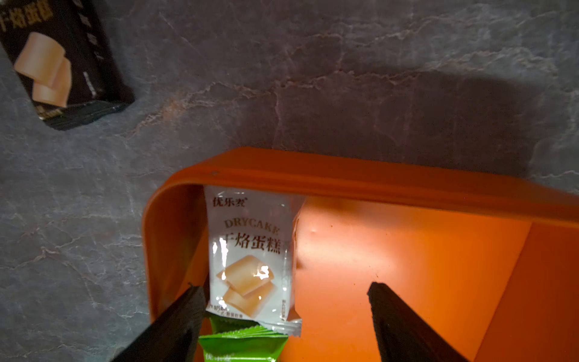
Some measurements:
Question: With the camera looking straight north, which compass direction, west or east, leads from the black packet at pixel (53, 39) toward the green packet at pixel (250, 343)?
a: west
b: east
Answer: b

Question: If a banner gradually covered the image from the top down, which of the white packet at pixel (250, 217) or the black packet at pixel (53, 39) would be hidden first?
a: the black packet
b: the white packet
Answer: a

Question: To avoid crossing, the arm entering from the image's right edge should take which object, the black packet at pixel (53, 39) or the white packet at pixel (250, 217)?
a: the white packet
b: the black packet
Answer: a

